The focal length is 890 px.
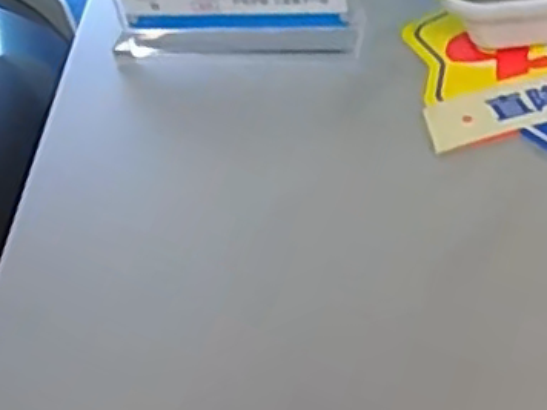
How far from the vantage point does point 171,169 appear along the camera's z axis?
1.519 feet

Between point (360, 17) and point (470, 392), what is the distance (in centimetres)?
26.1

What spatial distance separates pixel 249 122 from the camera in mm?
497

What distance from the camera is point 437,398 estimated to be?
351 mm

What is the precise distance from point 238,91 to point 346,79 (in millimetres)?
64

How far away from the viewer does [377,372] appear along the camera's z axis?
1.173ft

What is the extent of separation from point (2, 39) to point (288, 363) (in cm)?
53.8

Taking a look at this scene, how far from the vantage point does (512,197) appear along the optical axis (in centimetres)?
41.3

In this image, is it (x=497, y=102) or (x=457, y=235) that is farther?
(x=497, y=102)

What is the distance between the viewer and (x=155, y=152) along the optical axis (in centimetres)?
47.6

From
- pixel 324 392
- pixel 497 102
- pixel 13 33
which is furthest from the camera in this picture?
pixel 13 33

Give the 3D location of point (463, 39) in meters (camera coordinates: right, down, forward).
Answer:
(0.114, -0.100, 0.516)

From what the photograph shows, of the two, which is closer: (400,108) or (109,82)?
(400,108)

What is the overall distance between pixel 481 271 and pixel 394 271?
1.49 inches

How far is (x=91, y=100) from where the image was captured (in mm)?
531

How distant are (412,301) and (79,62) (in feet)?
0.964

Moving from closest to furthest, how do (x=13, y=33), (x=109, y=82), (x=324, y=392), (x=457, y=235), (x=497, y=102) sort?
(x=324, y=392) < (x=457, y=235) < (x=497, y=102) < (x=109, y=82) < (x=13, y=33)

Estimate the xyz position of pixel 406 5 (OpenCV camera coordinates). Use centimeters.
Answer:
(8.2, -12.3, 52.9)

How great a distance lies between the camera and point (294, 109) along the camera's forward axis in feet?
1.647

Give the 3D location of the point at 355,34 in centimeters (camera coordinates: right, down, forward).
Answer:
(5.0, -10.3, 52.7)

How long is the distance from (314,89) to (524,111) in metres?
0.123

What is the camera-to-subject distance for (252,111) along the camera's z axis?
0.506 metres

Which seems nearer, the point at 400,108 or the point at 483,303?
the point at 483,303
